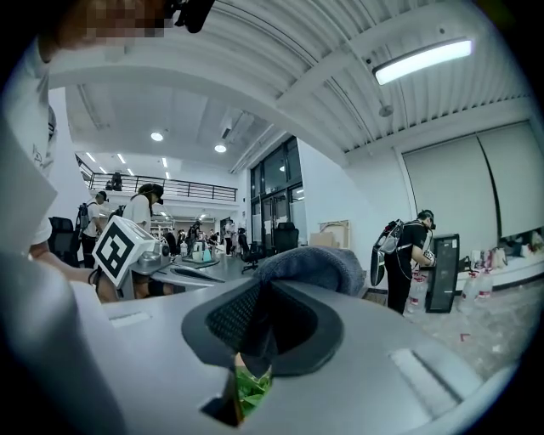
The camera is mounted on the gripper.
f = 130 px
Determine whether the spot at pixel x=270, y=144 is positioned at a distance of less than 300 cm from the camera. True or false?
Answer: False
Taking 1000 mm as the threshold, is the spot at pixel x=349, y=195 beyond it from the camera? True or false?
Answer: True
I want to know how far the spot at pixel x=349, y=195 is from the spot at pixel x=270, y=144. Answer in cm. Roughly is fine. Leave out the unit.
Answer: 401
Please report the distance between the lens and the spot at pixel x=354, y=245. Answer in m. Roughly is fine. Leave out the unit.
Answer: 2.45
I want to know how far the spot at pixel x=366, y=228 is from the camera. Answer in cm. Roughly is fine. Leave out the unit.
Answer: 229
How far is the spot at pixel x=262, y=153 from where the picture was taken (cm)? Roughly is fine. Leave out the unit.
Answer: 565
